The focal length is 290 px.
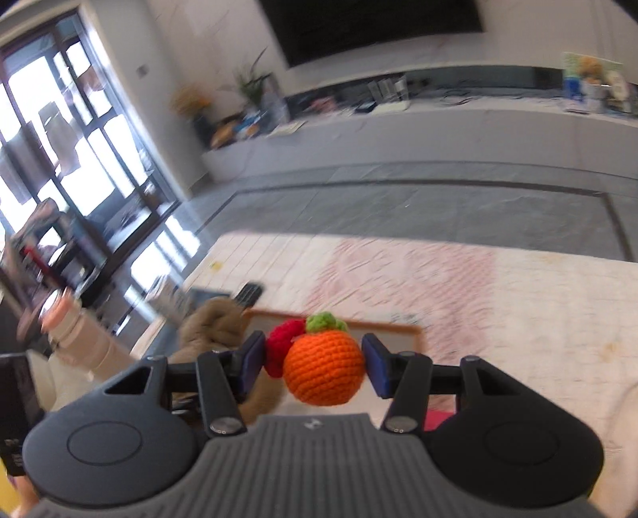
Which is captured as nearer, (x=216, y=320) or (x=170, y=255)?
(x=216, y=320)

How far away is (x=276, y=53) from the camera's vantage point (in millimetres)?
1558

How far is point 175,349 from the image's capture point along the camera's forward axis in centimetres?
49.9

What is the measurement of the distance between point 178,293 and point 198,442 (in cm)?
50.3

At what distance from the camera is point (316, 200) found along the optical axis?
1.591m

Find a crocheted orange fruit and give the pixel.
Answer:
(324, 369)

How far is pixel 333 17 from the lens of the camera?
1.184 m

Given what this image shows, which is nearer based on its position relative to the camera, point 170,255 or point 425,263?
point 425,263

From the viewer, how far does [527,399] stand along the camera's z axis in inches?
2.08

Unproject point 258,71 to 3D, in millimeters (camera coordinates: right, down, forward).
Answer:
(-390, -1358, 1718)

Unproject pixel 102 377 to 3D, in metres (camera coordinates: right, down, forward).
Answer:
(-0.362, 0.187, 0.389)

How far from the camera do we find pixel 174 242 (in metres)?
1.947

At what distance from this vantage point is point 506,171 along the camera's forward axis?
1.198m

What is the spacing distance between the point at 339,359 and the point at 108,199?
11.292ft

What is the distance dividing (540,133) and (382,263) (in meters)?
1.273

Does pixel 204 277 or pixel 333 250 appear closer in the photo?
pixel 333 250

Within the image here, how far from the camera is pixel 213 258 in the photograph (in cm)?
69.9

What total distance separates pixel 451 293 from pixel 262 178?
1939 millimetres
